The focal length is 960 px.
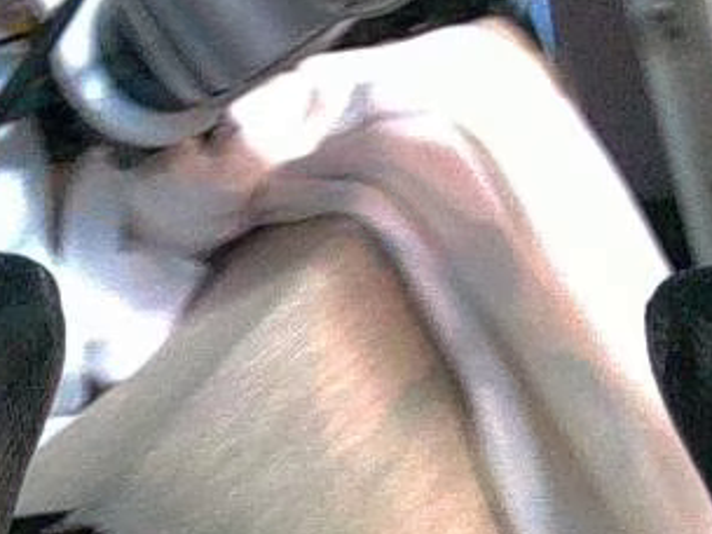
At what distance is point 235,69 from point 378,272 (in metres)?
0.088

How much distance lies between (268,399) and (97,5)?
0.114m

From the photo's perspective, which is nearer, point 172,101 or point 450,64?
point 172,101

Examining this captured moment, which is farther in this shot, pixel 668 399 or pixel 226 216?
pixel 226 216

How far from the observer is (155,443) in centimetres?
23.0

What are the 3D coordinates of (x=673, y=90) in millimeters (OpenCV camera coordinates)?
(166, -93, 510)

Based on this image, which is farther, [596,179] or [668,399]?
[596,179]

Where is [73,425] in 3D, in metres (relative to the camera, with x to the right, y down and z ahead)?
(-0.079, 0.044, 0.263)

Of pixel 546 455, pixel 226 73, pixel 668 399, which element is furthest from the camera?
pixel 546 455

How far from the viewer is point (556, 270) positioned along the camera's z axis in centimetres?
34.6

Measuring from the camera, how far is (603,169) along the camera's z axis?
0.390 m

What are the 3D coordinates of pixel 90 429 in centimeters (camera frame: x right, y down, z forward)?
(-7.2, 4.4, 25.4)

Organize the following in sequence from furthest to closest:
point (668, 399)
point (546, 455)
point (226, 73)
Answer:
point (546, 455) > point (226, 73) > point (668, 399)

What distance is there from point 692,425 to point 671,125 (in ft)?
1.482

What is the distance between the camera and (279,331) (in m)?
0.265

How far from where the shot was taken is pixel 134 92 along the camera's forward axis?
10.13 inches

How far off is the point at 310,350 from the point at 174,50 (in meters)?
0.091

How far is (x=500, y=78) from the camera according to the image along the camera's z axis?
38.1cm

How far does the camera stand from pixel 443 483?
0.991 feet

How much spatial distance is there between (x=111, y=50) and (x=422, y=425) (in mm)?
145

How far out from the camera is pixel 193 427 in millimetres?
237

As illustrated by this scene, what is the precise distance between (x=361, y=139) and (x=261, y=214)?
4.3 cm

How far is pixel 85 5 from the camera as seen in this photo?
0.803 ft
